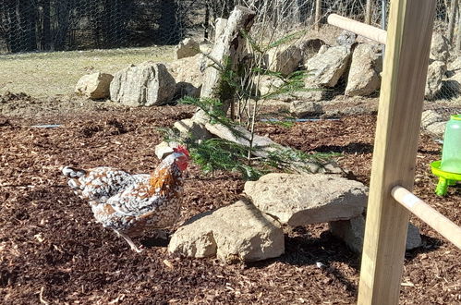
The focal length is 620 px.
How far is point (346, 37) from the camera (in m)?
9.492
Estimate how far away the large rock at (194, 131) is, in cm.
558.6
